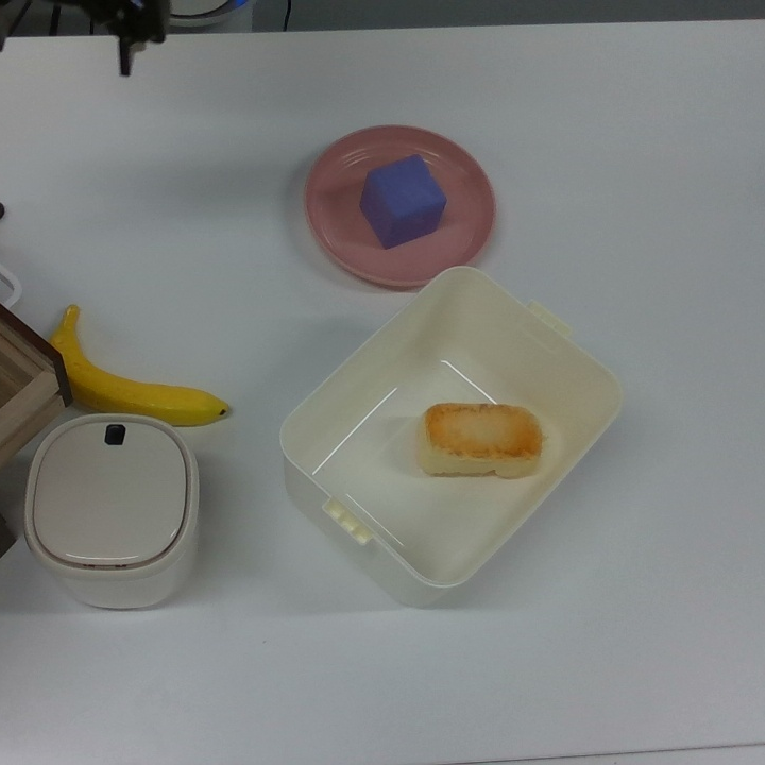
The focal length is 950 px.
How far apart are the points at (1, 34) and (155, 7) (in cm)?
13.3
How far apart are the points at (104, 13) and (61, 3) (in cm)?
3.1
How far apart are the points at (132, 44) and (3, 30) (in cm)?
10.3
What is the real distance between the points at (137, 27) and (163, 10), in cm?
2.1
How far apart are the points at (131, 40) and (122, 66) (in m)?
0.032
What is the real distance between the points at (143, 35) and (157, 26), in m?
0.022
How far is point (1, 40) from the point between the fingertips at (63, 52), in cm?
4.4
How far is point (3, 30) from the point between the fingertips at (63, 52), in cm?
4.4
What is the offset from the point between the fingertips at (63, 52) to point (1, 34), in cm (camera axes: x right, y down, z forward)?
-4.2, -0.9, -1.0
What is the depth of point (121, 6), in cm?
64.4
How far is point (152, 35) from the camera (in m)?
0.636
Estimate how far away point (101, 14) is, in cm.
61.8
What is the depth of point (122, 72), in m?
0.680
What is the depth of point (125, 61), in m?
0.668
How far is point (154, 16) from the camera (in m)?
0.619
